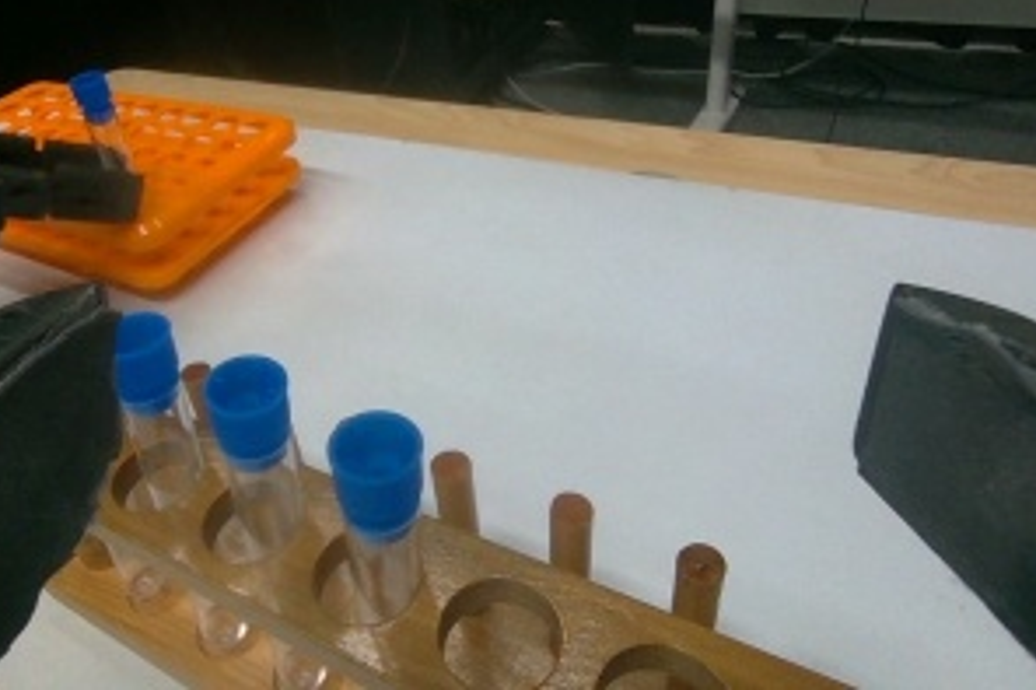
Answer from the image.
To approach the blue-capped test tube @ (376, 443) from the side away from the blue screw cap @ (148, 373), do I come in from the left or right, in the camera view?
right
Which way should the blue screw cap @ (148, 373) slide to get farther from the centre of the photo, left or right?
left
